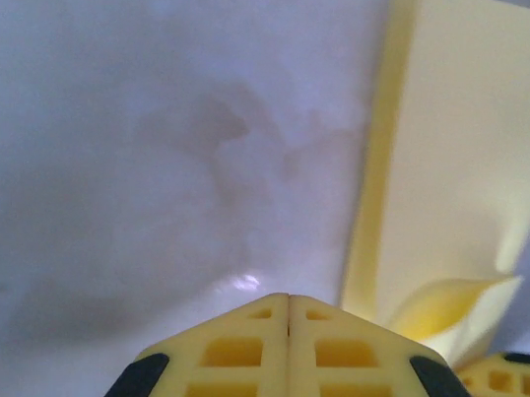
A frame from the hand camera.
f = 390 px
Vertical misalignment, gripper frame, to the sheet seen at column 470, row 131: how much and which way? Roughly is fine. Up 1 inch
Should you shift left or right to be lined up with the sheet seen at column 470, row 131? Right
